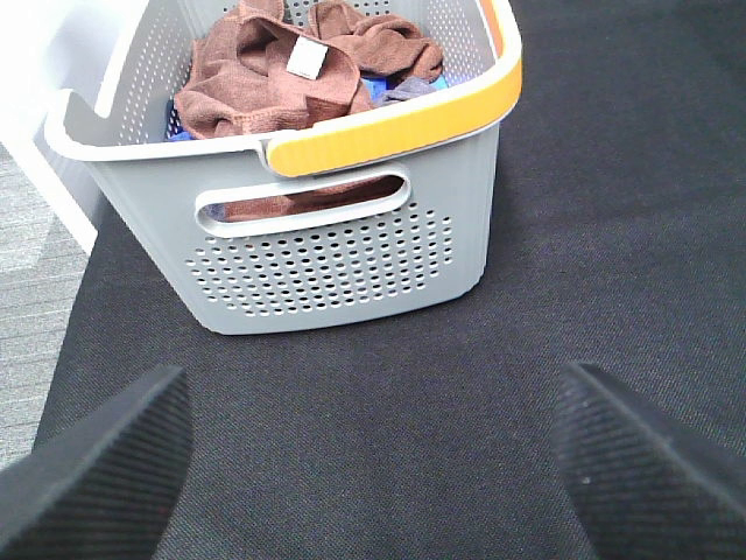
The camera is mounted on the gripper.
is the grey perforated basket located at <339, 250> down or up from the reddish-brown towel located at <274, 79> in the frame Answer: Down
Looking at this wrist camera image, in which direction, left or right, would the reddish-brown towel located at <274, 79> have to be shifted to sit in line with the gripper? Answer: Right
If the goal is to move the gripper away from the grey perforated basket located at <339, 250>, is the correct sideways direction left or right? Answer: Right
